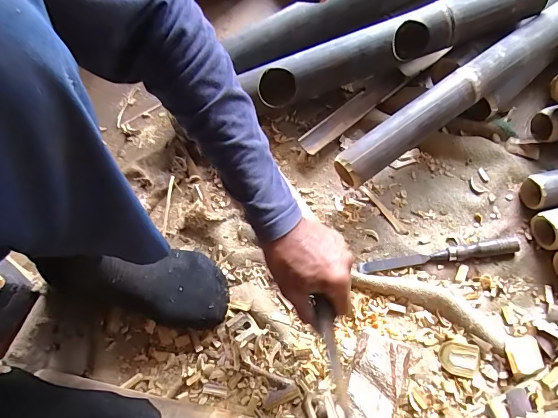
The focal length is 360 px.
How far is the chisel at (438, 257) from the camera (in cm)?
54.3
